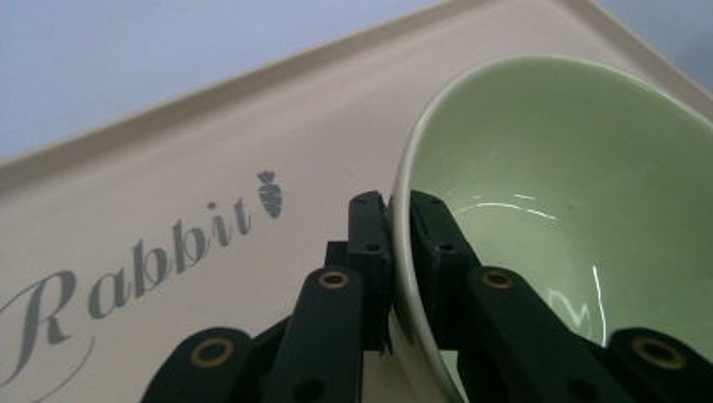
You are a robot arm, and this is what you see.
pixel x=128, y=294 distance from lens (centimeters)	11.4
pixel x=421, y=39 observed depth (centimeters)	20.2
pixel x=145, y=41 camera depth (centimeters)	16.2
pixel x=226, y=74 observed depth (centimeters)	16.4
